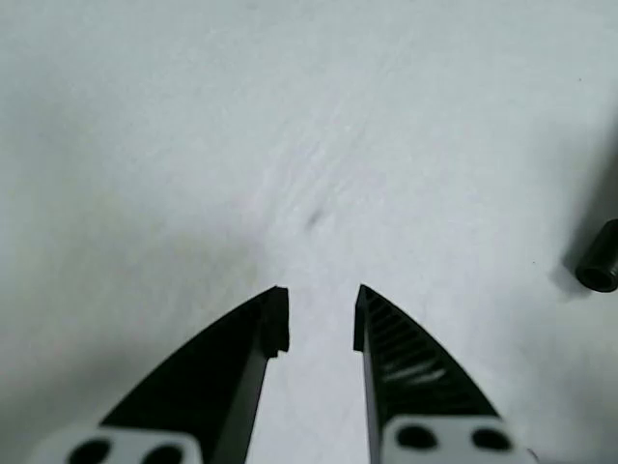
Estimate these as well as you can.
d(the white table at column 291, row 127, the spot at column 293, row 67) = 3.9 centimeters.
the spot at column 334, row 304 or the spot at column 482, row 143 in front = The spot at column 334, row 304.
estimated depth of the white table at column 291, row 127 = 21.9 centimeters.
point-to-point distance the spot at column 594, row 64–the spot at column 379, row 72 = 14.6 centimeters.
